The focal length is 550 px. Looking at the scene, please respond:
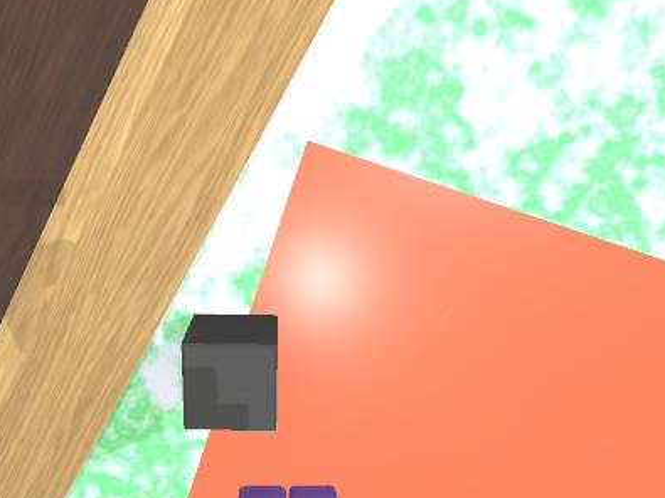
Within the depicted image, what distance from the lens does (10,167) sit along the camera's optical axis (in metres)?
0.667

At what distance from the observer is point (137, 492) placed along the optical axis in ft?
0.804

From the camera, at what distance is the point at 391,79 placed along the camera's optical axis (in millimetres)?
219

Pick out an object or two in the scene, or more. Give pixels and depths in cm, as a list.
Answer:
- block (229, 372): 19.9 cm

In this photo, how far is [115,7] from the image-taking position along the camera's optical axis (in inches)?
29.45

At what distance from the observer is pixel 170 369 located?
0.768 feet

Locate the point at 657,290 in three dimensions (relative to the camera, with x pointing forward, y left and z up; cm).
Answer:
(24.9, -13.5, -1.8)

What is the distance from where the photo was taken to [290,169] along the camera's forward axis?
221mm

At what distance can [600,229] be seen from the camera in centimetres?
24.0

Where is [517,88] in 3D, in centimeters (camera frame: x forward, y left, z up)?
(22.5, -6.9, 6.1)

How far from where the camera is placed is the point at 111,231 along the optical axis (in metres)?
0.935
